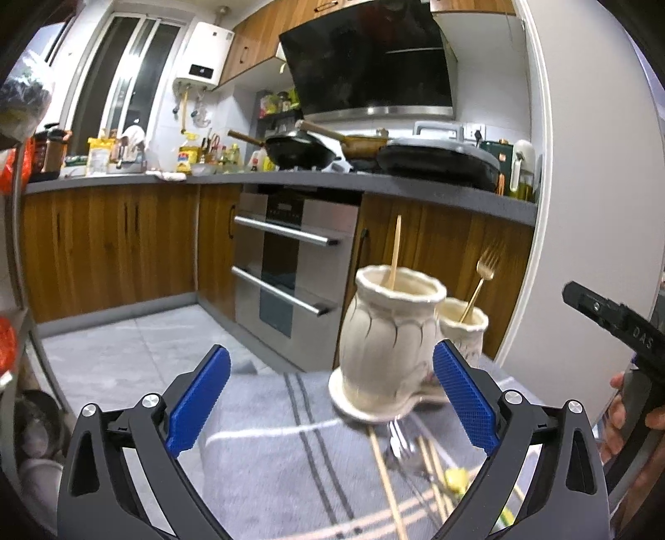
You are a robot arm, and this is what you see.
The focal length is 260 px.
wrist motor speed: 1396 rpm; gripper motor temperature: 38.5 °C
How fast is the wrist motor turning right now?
1396 rpm
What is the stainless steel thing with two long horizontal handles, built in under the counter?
It looks like a built-in oven or similar kitchen appliance.
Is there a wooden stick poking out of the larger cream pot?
Yes, a thin wooden stick is standing up in it.
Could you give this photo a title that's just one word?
Kitchen
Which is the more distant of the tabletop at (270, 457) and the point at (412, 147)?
point at (412, 147)
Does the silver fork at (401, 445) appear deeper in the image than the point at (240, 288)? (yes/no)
No
